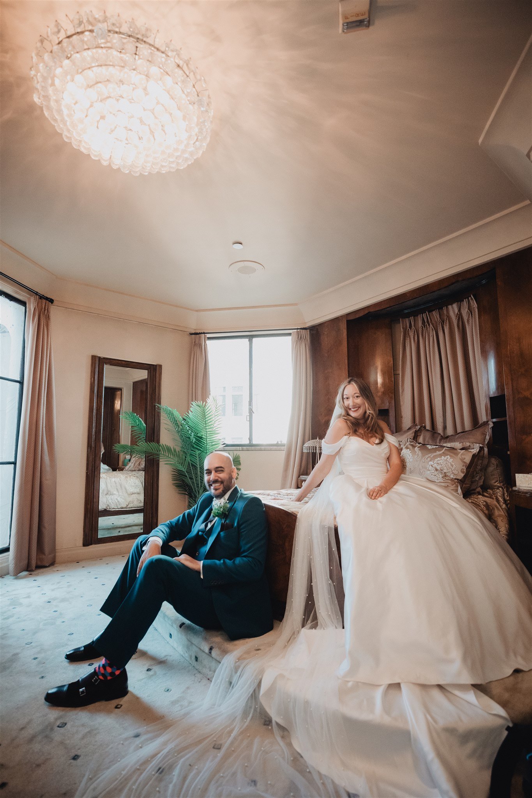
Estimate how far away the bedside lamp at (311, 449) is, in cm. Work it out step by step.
Edge pixels: (316, 438), (316, 464)
True span ≈ 32.2 cm
Span in pixels = 464 - 438 = 26 px
Focal length ≈ 410 px
Depth = focal length * true span / span in pixels = 410 * 32.2 / 26 = 507.8 cm
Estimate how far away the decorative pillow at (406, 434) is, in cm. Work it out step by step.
Edge pixels: (396, 439), (423, 425)
True span ≈ 30.7 cm
Span in pixels = sqrt((423 - 396)^2 + (439 - 425)^2) = 30 px
Depth = focal length * true span / span in pixels = 410 * 30.7 / 30 = 419.6 cm
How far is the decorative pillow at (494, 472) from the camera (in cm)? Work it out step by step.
Edge pixels: (491, 456), (491, 487)
True span ≈ 26.5 cm
Span in pixels = 487 - 456 = 31 px
Depth = focal length * true span / span in pixels = 410 * 26.5 / 31 = 350.5 cm
